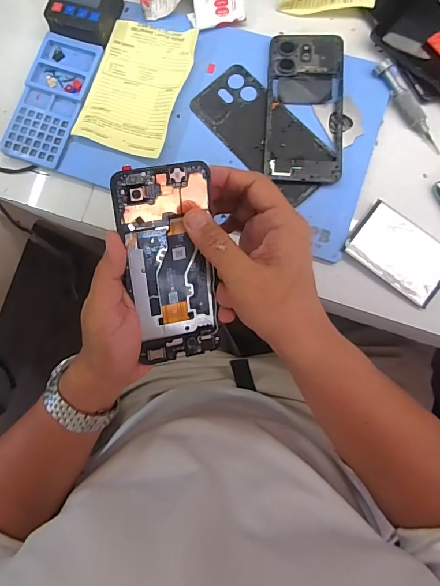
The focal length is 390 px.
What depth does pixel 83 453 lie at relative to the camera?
1.237ft

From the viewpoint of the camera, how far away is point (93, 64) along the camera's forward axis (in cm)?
38.7

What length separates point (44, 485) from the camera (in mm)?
359

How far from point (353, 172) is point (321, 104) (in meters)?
0.08

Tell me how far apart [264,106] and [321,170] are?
0.301ft

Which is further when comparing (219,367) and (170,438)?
(219,367)

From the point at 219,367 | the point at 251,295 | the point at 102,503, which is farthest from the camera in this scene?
the point at 219,367

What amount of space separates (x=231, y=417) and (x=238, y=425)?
0.041ft

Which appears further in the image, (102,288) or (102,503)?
(102,503)

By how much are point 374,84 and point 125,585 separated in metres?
0.47

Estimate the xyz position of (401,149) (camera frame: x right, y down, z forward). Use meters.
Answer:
(0.185, -0.154, 0.417)

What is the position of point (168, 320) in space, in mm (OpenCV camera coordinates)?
(-46, 21, 323)

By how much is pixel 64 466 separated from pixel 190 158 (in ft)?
1.08

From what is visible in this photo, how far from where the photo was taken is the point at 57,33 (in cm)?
38.8

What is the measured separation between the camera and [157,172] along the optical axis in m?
0.27

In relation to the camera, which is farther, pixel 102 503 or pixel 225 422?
pixel 225 422

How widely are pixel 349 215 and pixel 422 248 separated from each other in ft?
0.24

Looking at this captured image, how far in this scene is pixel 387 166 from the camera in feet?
1.37

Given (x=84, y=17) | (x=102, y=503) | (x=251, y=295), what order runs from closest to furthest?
(x=251, y=295)
(x=102, y=503)
(x=84, y=17)

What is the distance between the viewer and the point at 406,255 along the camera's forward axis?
0.40 m

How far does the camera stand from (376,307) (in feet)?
1.34

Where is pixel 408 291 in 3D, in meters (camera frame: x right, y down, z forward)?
(0.177, -0.006, 0.405)

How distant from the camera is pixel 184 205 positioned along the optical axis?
0.28 metres
